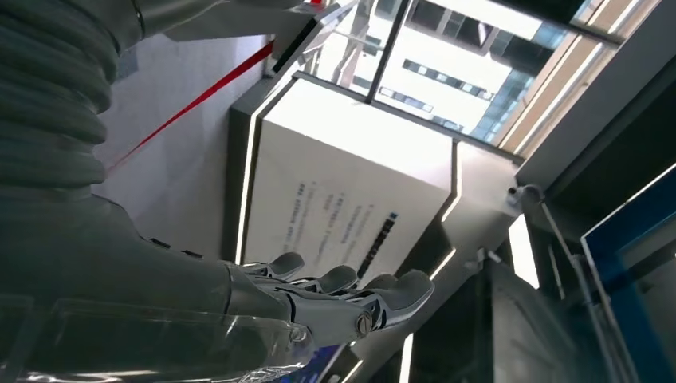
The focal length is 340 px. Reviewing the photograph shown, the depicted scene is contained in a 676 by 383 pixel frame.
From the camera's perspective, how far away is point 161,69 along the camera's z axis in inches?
84.61

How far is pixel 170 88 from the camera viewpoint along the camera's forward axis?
2.327 meters

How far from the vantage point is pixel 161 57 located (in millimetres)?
2104
